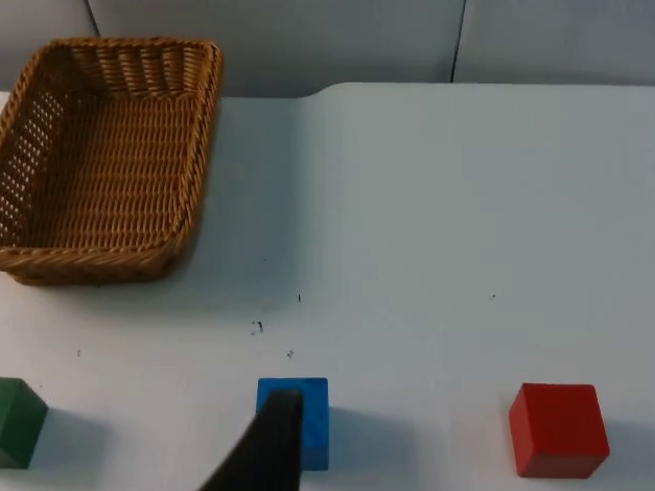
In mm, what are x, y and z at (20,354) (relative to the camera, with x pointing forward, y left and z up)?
(515, 247, -88)

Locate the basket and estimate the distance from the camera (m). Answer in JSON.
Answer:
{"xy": [92, 258], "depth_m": 0.491}

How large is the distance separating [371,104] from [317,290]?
255mm

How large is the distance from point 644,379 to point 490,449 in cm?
13.7

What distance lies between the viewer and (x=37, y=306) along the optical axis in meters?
0.544

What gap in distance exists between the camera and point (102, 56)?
68.1 centimetres

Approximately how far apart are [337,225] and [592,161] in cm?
26.6

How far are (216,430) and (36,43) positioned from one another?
20.89 inches

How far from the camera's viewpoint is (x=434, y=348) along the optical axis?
511 mm

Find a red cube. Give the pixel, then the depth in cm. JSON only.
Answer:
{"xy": [559, 429], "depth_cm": 41.3}

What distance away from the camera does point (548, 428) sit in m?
0.413

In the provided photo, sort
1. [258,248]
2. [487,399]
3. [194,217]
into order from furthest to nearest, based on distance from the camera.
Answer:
[258,248]
[194,217]
[487,399]

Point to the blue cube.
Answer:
[306,412]

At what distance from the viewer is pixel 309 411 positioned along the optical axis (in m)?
0.426

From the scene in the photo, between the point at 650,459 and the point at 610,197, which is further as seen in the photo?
the point at 610,197

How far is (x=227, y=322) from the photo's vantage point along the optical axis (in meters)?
0.530

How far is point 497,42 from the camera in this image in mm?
711

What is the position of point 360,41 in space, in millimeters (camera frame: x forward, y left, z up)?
(723, -37, 228)

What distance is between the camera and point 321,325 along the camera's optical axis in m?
0.526

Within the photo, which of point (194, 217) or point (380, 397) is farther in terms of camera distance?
point (194, 217)
